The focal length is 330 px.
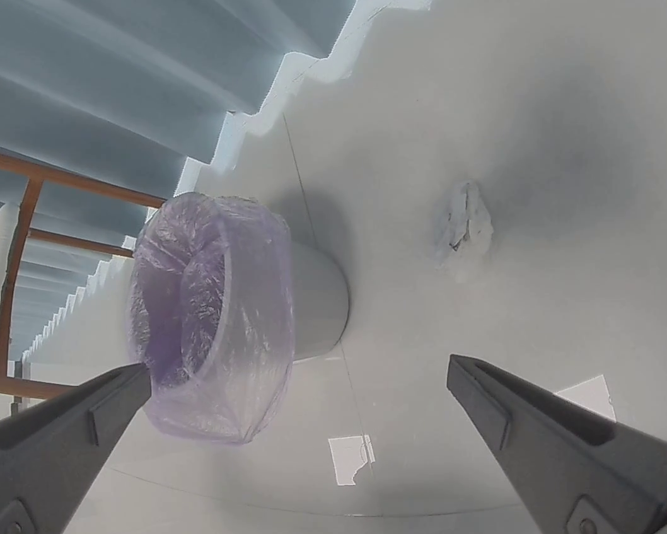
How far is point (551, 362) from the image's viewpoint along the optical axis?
0.33 metres

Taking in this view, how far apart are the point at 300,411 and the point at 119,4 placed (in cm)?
73.0

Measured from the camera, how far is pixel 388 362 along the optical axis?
0.44 metres

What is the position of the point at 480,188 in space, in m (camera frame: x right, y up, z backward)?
(0.192, 0.095, -0.397)

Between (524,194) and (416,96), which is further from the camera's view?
(416,96)

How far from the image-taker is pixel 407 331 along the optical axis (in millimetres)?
431

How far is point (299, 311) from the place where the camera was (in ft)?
1.26

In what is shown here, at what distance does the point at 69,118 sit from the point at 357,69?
638 mm

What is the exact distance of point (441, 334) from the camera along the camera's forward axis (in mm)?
406

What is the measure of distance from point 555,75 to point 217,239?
1.556 ft

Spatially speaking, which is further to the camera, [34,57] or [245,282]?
[34,57]

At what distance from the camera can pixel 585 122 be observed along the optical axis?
1.064ft

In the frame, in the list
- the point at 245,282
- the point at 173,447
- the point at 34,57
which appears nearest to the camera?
the point at 245,282

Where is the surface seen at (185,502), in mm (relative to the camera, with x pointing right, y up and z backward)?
(-325, -565, -642)

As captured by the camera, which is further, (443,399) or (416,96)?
(416,96)

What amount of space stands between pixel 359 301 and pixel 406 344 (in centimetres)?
9.2

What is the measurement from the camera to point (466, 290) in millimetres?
395

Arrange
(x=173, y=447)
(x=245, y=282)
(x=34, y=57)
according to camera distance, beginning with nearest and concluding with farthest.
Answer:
(x=245, y=282)
(x=34, y=57)
(x=173, y=447)

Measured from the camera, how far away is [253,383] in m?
0.31

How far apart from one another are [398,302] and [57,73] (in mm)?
721

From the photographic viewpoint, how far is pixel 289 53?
580 millimetres

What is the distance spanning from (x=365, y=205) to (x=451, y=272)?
174mm

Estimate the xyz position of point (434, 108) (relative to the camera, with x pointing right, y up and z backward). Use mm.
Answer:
(156, 231, -442)
